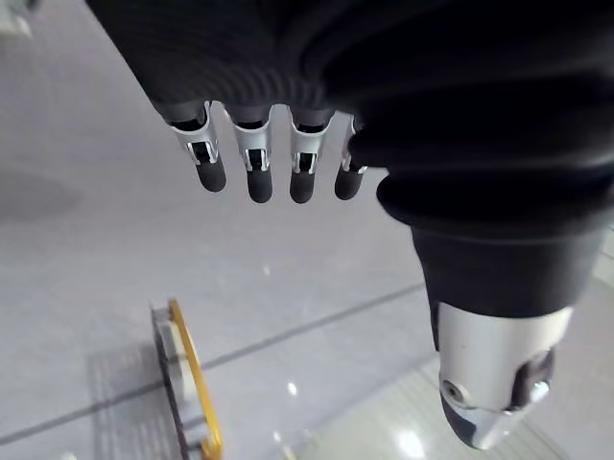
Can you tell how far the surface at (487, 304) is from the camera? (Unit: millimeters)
approximately 103 millimetres
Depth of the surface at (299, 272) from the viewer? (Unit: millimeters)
approximately 900 millimetres
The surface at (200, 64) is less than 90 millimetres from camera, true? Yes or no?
yes
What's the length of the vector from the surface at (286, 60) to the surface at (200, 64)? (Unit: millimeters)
approximately 21 millimetres
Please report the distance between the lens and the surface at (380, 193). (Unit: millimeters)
approximately 75 millimetres
